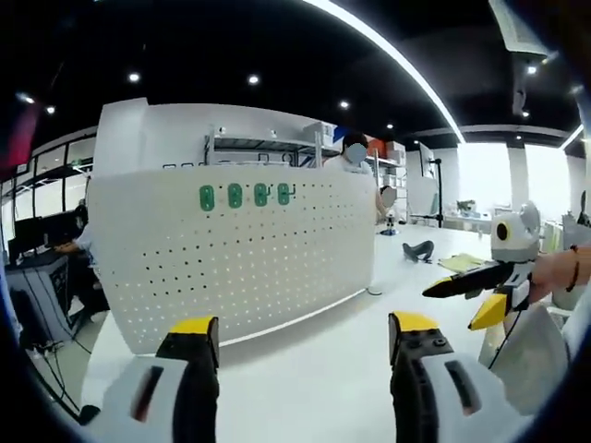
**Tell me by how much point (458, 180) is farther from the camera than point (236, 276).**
3.56 m

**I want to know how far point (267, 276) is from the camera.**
0.40 m

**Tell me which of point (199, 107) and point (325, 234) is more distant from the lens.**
point (199, 107)

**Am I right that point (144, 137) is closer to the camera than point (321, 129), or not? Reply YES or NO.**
YES

